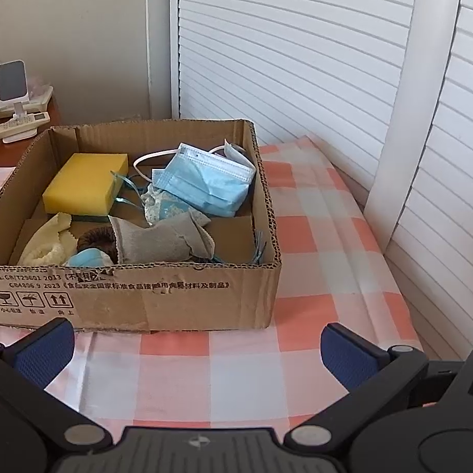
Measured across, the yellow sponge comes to 8 centimeters.
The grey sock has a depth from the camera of 31 centimeters.
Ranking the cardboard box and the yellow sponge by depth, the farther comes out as the yellow sponge.
